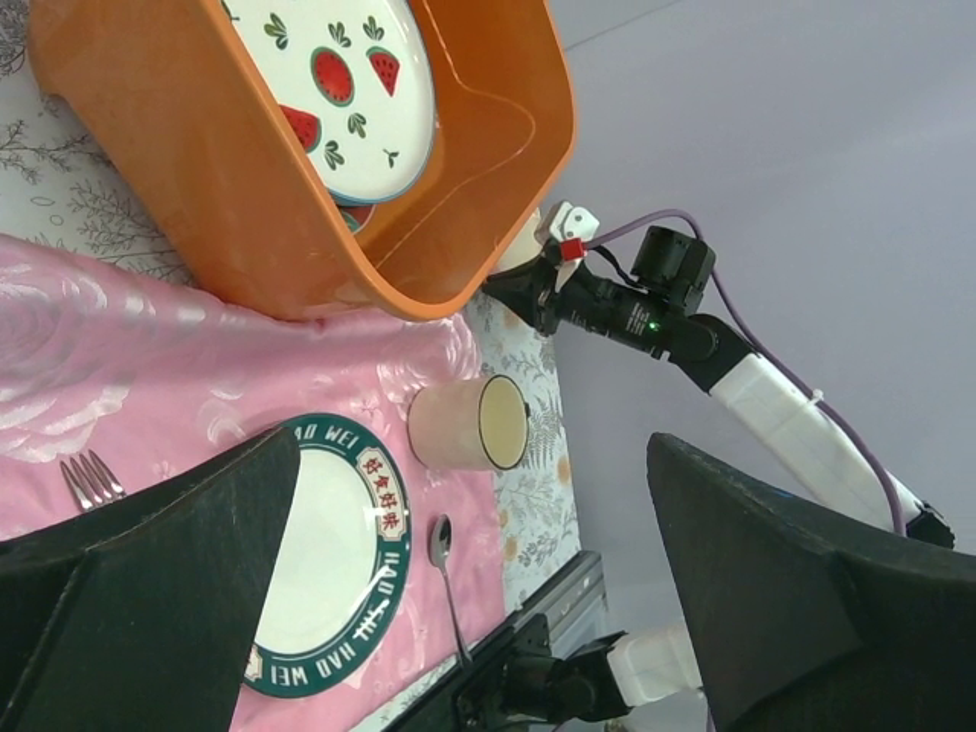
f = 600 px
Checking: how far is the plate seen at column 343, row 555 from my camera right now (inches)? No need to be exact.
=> 19 in
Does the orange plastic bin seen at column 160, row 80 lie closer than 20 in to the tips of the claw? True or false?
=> True
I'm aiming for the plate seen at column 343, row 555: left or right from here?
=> Left
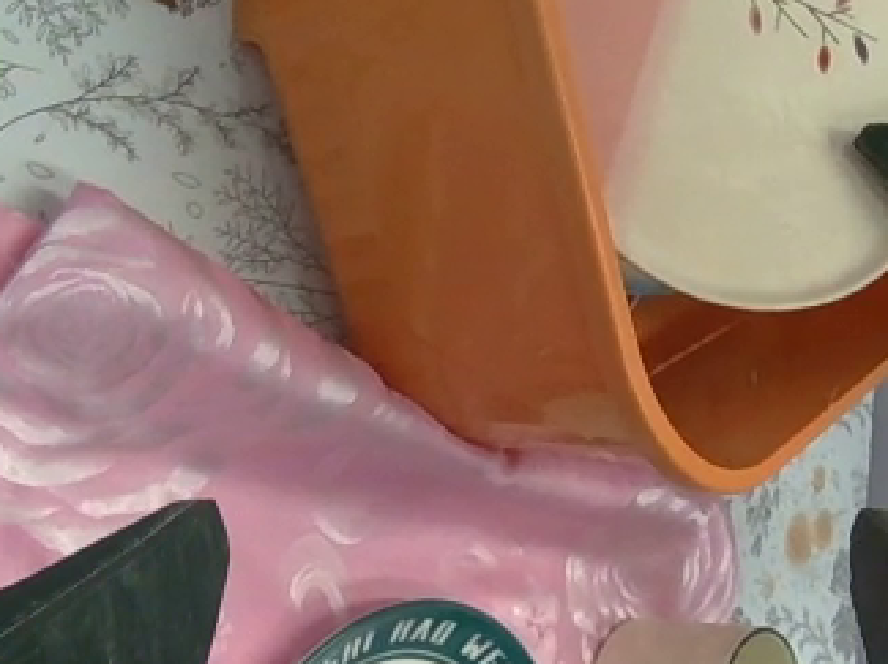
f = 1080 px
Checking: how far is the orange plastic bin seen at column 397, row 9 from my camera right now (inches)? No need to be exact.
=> 14 in
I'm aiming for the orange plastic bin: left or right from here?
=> Left
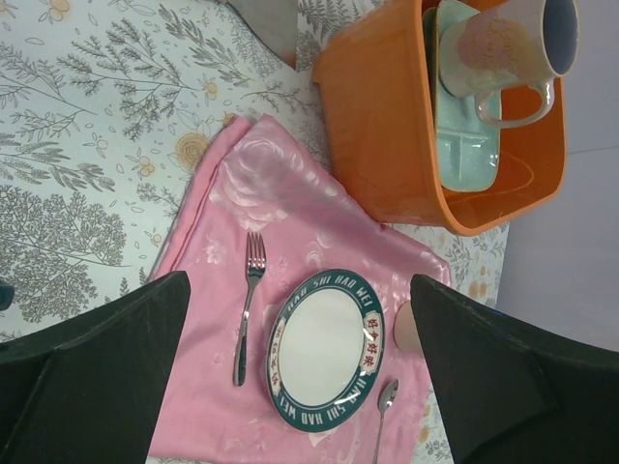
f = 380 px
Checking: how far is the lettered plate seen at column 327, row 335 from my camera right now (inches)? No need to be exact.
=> 19 in
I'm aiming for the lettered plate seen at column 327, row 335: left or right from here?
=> Right
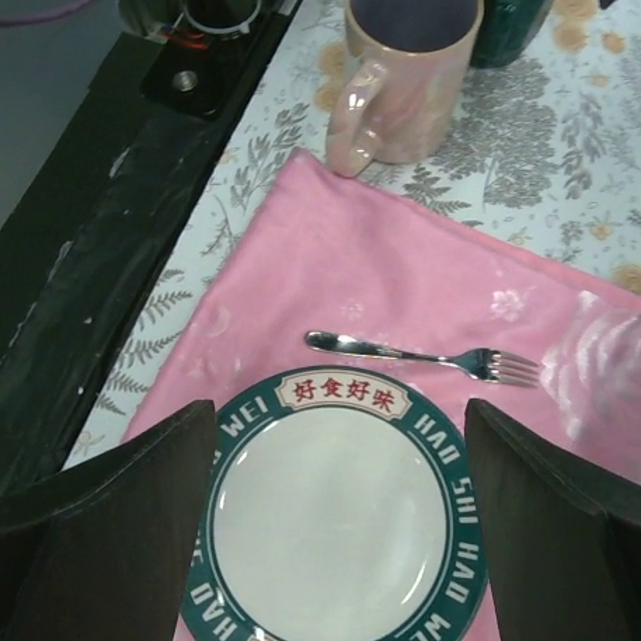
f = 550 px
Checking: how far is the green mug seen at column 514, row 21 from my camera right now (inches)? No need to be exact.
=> 16 in
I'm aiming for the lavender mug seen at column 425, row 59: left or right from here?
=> Right
